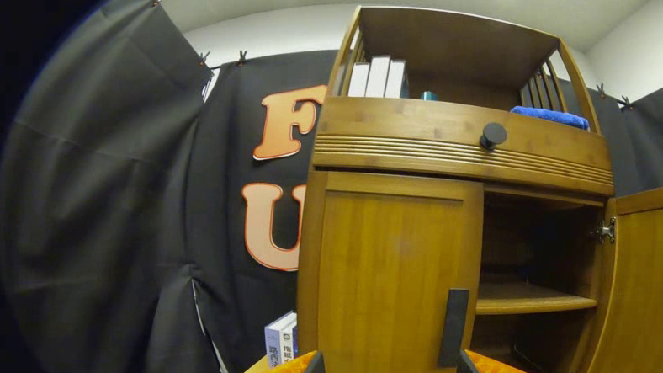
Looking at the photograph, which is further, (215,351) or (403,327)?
(215,351)

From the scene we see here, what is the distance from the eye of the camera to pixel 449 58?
0.721 m

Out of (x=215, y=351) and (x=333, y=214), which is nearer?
(x=333, y=214)

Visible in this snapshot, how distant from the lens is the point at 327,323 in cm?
37.8

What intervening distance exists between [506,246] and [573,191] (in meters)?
0.345

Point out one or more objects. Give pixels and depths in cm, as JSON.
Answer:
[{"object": "folded blue cloth", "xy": [551, 116], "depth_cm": 39.3}]

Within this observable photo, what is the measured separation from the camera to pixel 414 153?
408mm

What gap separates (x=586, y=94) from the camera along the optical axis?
1.230 feet

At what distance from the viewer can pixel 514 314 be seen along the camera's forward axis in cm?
59.4

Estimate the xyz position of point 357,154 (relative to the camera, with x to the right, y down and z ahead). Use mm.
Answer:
(40, -58, 428)

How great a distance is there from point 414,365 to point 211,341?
0.921 metres

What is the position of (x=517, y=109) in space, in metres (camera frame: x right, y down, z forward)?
(0.359, -0.198, 0.434)

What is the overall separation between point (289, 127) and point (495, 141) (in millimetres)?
757

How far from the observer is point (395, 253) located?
0.383 metres

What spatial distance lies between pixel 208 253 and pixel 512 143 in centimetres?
101.6

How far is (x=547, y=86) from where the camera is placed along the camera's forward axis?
53.9 centimetres

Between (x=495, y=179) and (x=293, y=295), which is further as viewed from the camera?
(x=293, y=295)

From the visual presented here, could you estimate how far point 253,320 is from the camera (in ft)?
2.932
